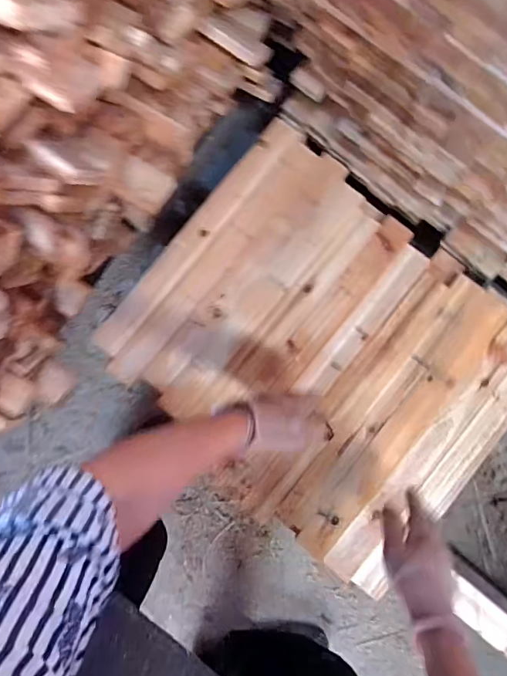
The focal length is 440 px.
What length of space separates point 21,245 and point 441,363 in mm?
635

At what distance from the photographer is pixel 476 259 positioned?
2.396 feet

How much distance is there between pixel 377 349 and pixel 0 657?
0.624 metres

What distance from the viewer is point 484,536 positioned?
0.853 metres

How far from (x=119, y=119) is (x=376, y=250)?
445 mm

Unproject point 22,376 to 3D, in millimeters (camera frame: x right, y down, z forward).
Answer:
(-347, 57, 672)

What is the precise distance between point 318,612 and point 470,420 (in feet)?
1.563

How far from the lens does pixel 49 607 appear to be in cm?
23.1

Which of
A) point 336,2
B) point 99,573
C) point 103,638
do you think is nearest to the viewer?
point 99,573

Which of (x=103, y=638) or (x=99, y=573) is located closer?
(x=99, y=573)

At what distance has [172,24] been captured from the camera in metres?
0.551

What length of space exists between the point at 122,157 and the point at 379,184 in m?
0.453

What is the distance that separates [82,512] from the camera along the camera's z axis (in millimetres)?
289

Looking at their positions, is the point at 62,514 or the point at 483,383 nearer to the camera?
the point at 62,514

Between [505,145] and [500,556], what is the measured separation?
746 mm

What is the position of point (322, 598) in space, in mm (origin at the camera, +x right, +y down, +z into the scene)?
(134, 498, 862)

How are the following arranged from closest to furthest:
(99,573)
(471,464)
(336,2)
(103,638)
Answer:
(99,573), (103,638), (336,2), (471,464)

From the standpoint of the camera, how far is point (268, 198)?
73.6 centimetres

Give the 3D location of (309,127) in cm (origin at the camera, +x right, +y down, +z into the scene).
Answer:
(10.2, -38.0, 76.6)

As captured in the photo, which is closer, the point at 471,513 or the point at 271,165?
the point at 271,165

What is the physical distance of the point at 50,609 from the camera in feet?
0.758

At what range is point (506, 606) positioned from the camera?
750 millimetres

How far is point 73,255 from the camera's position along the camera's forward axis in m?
0.573
